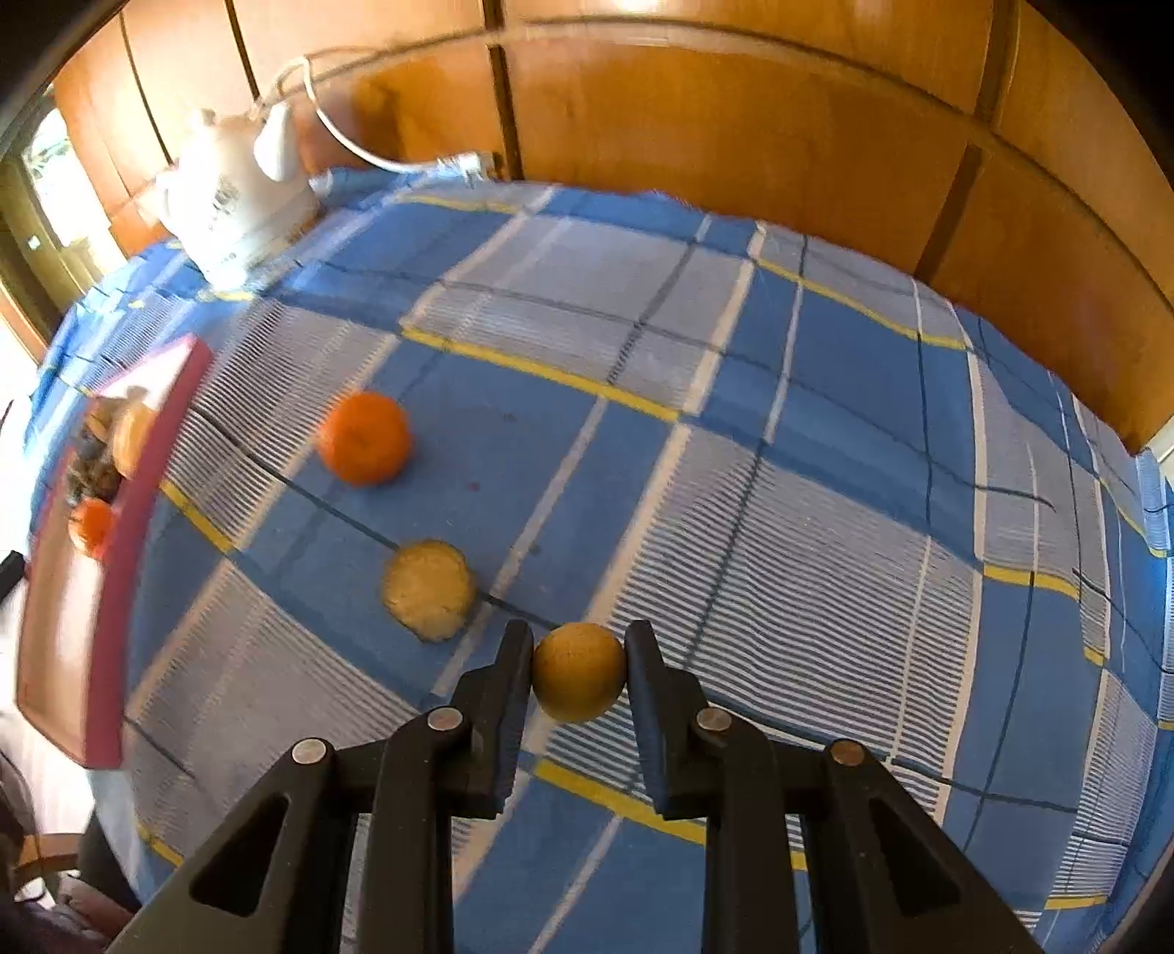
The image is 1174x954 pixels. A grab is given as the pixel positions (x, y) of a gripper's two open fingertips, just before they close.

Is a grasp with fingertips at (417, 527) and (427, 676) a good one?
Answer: Yes

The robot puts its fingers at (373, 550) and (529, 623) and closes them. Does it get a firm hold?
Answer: Yes

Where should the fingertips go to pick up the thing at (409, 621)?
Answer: [[395, 652], [485, 540]]

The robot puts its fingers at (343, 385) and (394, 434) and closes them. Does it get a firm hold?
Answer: No

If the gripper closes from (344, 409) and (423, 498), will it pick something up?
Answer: Yes

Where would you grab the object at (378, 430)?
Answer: [[343, 503], [401, 403]]

